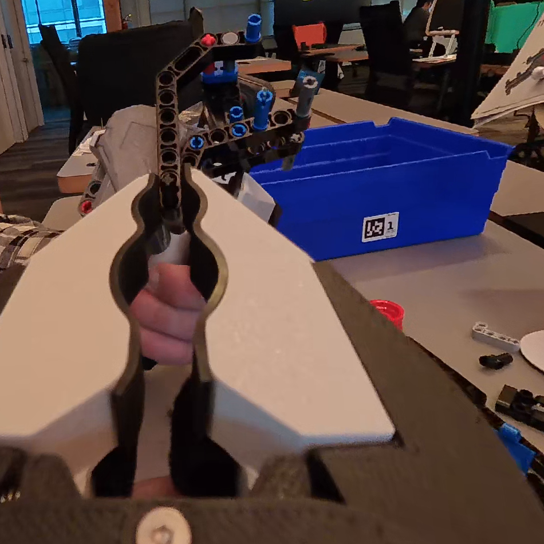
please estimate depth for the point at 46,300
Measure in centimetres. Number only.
7.9

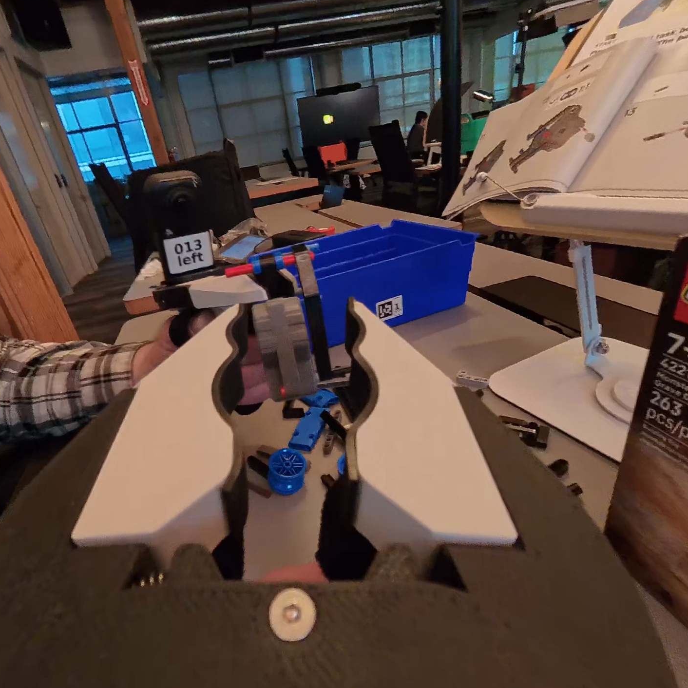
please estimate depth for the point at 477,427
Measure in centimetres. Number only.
8.7

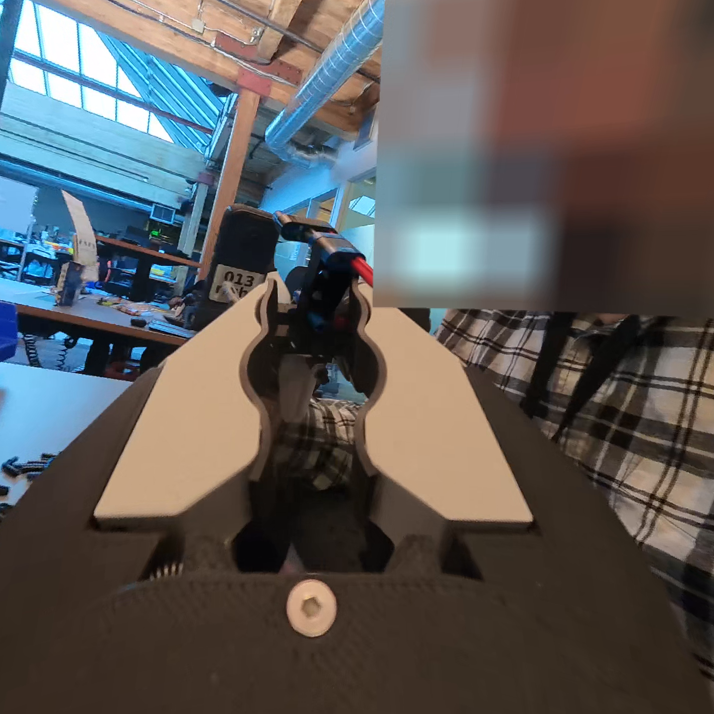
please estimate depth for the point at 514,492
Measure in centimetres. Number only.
7.2

